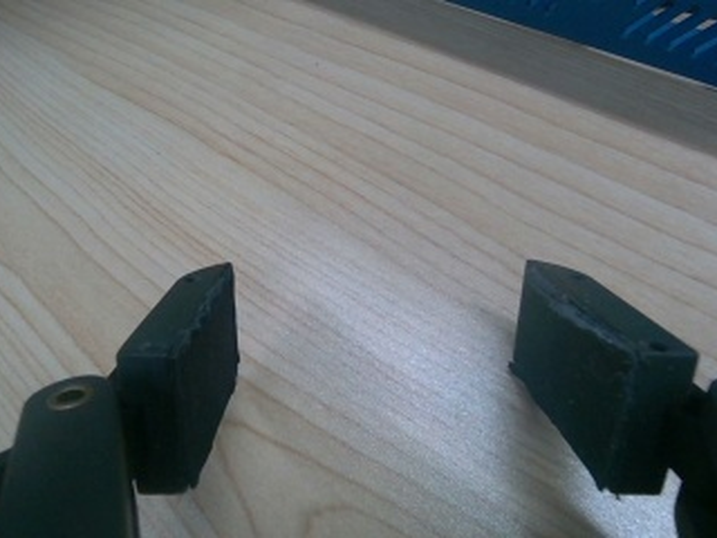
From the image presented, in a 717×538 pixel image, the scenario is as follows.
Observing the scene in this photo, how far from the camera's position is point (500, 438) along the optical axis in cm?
10.0

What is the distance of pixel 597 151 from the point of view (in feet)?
0.45

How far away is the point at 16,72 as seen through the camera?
7.25 inches

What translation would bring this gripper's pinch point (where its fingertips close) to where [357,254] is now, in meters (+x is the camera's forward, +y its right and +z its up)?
(0.014, -0.004, 0.010)

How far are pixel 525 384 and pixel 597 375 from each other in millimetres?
36

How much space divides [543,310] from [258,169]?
0.10 meters

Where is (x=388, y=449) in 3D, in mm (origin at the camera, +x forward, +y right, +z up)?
(101, 6, -37)

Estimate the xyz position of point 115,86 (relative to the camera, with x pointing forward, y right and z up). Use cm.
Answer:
(17.3, -8.9, 6.7)

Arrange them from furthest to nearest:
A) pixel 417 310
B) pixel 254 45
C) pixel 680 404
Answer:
pixel 254 45
pixel 417 310
pixel 680 404

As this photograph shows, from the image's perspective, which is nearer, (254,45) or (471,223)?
(471,223)

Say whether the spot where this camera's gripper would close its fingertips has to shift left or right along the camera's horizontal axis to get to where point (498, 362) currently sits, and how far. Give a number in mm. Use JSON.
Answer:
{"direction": "right", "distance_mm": 27}

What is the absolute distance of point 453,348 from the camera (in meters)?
0.11

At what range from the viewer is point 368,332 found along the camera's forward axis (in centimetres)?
11.5

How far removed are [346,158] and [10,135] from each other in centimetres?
12.1

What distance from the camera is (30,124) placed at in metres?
0.17

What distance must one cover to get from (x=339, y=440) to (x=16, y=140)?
0.501 feet

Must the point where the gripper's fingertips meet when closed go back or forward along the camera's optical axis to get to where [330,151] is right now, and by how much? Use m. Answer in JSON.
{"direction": "forward", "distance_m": 0.034}

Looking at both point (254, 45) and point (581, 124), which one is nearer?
point (581, 124)

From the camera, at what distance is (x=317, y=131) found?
0.15 metres

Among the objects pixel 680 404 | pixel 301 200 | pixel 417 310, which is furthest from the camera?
pixel 301 200

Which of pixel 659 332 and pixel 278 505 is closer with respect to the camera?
pixel 659 332

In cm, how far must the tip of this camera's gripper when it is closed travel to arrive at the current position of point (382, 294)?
0.7

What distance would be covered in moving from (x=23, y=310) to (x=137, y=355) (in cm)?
8.6

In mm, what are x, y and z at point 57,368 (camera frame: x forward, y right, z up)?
(116, -74, -25)

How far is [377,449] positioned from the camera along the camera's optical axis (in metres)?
0.10

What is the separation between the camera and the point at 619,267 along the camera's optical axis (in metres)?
0.12

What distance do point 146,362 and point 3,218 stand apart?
0.385ft
